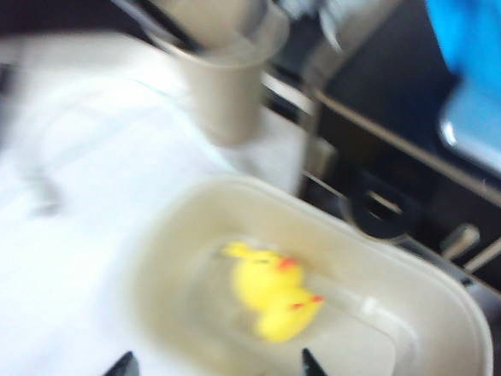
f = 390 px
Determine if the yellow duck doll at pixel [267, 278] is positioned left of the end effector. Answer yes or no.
No
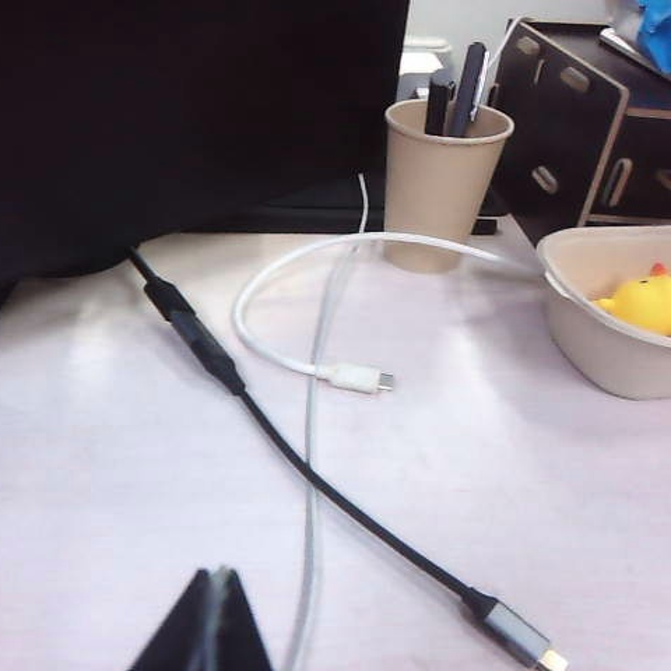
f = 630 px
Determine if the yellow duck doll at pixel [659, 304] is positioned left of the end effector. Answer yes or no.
No
